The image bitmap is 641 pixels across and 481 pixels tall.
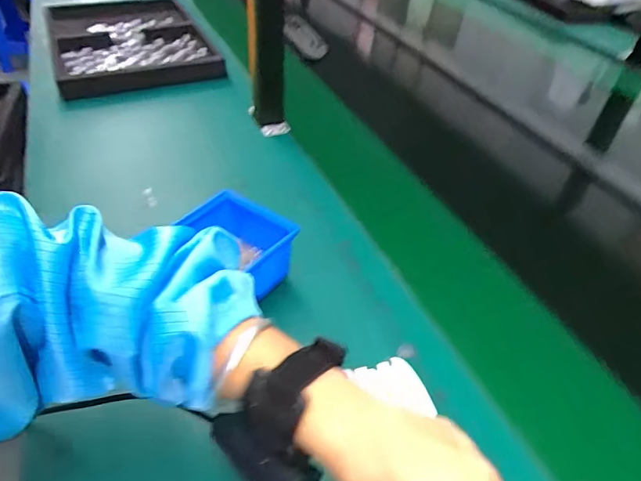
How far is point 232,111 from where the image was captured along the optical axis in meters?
0.84

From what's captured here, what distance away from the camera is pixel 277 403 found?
24.7 cm

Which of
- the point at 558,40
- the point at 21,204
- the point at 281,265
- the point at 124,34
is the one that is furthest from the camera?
the point at 558,40

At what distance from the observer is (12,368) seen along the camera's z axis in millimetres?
243

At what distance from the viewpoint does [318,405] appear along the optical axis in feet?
0.81

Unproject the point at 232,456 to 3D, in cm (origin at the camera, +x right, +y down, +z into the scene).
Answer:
(-5.4, 13.1, 28.1)

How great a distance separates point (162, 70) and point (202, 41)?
0.17 m

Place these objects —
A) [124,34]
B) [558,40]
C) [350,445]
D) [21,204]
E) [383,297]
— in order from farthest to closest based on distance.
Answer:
[558,40]
[124,34]
[383,297]
[21,204]
[350,445]

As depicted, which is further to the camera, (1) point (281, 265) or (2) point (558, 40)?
(2) point (558, 40)

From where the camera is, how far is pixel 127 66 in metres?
0.88

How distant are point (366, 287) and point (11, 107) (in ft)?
2.29

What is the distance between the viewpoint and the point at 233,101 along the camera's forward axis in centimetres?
84.5

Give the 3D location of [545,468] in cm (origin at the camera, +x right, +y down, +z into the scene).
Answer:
(23.4, 23.7, 48.6)

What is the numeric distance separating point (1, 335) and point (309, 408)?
16.0 centimetres

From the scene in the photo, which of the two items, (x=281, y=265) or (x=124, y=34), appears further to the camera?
(x=124, y=34)

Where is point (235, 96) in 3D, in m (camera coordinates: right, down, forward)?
(-0.152, -0.258, 0.850)

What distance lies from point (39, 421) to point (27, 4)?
2174 millimetres

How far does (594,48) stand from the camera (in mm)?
1395

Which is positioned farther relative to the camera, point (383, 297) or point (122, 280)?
point (383, 297)

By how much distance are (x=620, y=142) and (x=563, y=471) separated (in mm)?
1842

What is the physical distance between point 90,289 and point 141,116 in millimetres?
651

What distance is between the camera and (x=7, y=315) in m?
0.23

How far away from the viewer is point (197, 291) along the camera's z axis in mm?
259
